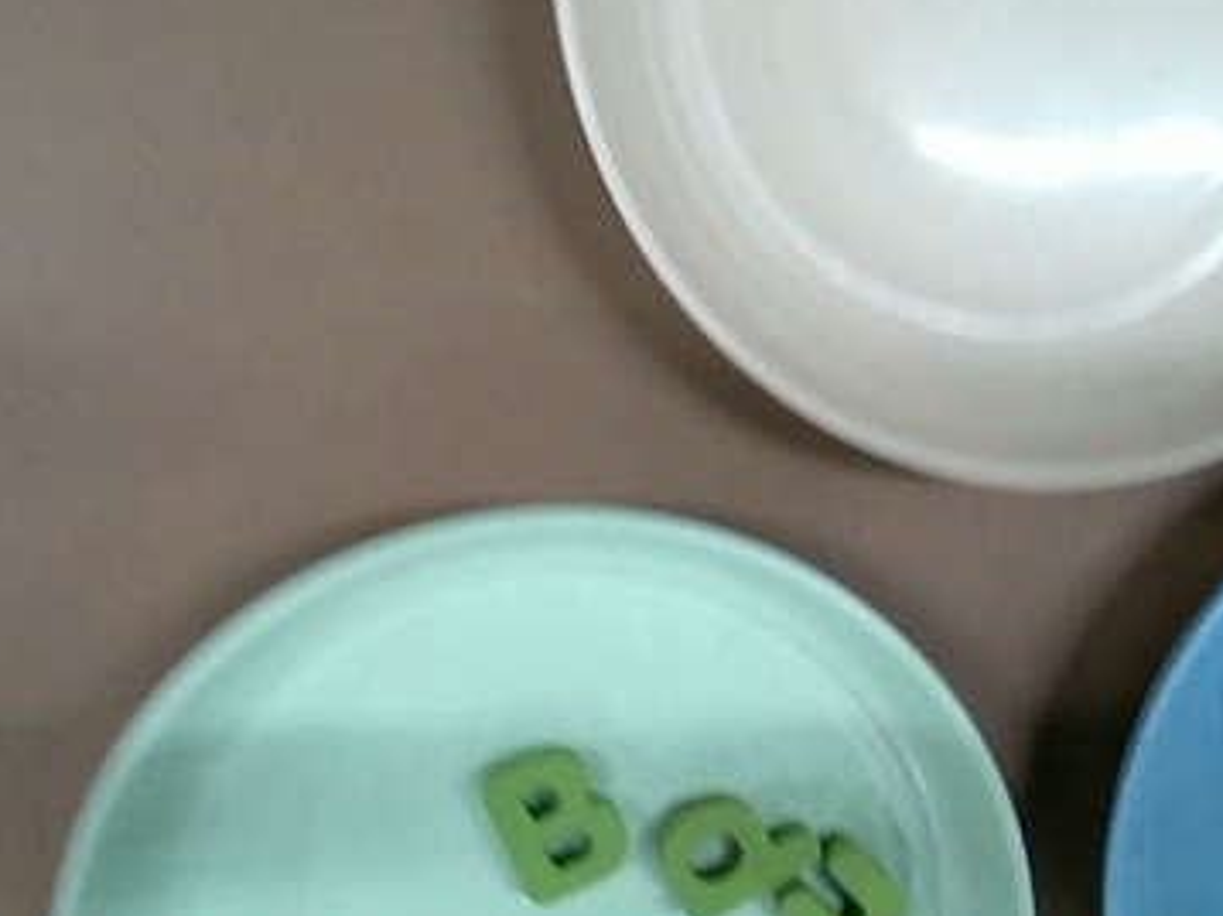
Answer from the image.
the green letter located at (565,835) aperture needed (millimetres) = 23
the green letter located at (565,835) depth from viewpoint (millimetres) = 279
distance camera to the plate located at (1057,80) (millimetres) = 264
